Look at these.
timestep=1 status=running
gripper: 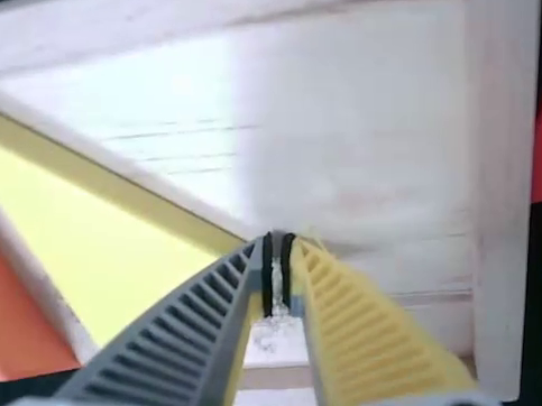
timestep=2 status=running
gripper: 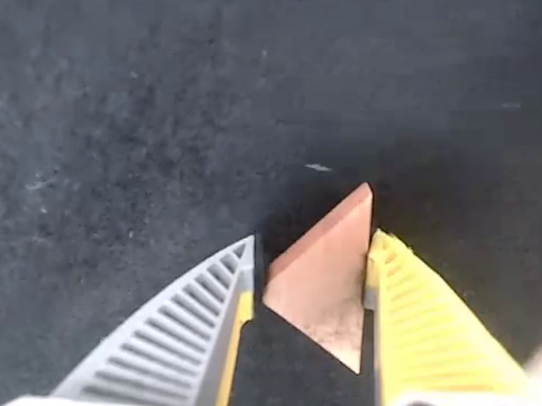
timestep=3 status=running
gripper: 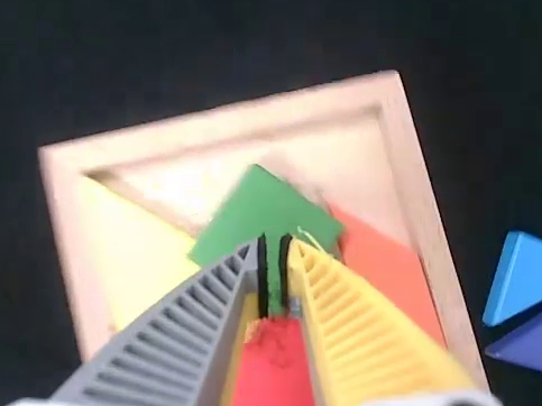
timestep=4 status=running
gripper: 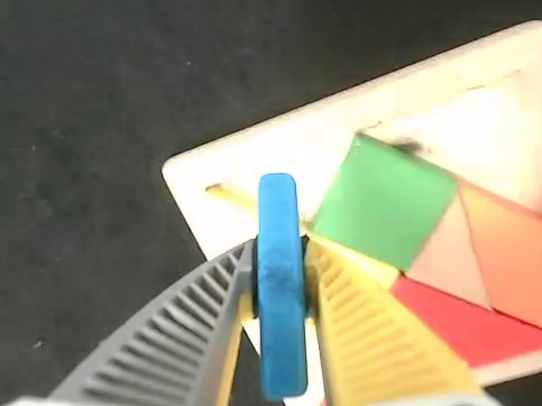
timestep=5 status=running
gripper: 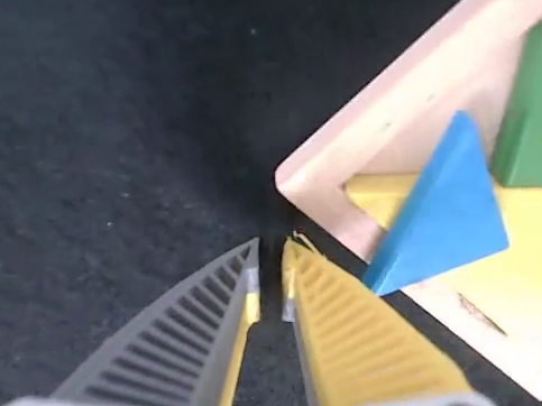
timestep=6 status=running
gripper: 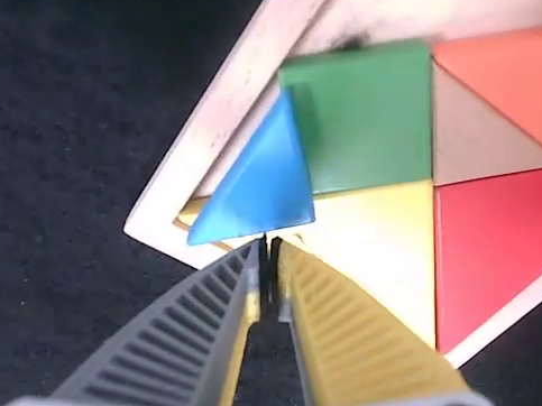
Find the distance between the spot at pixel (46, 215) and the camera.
About 15 cm
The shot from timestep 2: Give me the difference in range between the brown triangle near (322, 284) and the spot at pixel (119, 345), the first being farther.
About 3 cm
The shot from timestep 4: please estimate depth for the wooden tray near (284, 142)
About 16 cm
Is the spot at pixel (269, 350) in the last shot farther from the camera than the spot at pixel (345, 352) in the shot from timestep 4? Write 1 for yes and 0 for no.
1
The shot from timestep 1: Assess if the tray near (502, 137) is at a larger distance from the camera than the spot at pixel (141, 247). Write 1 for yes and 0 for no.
0
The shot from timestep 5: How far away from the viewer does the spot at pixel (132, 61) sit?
About 10 cm
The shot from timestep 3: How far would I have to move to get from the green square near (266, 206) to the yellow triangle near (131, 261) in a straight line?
About 5 cm
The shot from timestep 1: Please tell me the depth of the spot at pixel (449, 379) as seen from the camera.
About 8 cm
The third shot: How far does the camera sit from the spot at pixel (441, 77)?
About 19 cm
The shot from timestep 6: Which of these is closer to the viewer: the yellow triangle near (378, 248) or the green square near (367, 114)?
The green square
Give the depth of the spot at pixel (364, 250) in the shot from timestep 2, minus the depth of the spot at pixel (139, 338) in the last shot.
2 cm
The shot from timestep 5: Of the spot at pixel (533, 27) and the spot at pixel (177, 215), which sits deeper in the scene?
The spot at pixel (177, 215)
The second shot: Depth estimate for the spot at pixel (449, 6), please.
About 10 cm
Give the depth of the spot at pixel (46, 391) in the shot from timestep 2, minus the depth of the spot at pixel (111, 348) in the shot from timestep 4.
6 cm
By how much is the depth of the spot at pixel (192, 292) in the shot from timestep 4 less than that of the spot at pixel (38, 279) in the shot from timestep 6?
5 cm
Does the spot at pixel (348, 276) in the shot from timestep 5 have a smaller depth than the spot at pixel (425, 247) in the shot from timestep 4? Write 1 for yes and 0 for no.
1
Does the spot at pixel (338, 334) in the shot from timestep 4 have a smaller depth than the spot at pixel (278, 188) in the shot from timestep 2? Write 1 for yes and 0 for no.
1
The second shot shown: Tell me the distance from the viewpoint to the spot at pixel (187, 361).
About 9 cm
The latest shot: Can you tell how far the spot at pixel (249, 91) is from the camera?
About 12 cm
